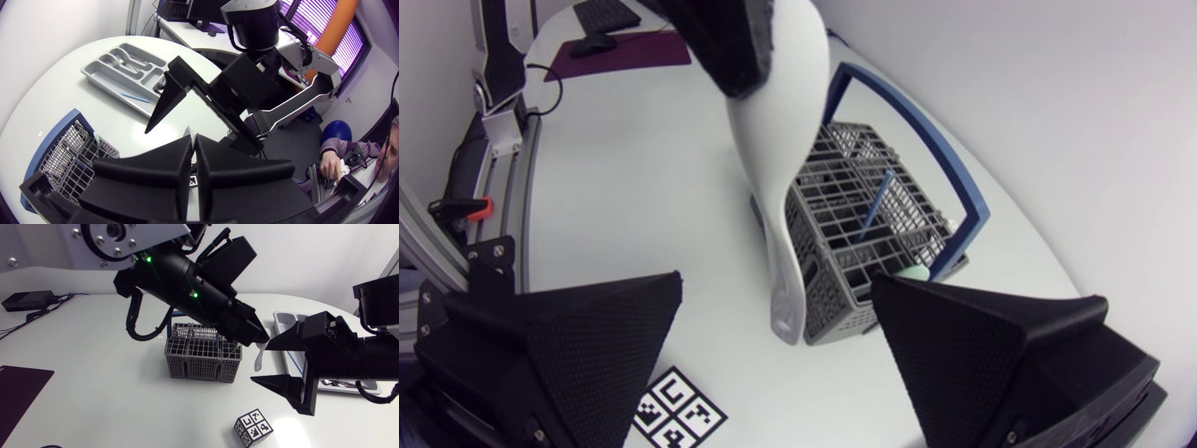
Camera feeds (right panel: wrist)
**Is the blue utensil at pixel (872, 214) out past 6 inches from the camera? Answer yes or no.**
yes

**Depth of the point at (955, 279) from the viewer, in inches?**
16.8 inches

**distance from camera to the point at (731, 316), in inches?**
12.5 inches

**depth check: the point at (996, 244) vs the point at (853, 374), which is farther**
the point at (996, 244)

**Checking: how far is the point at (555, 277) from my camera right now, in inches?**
10.9 inches

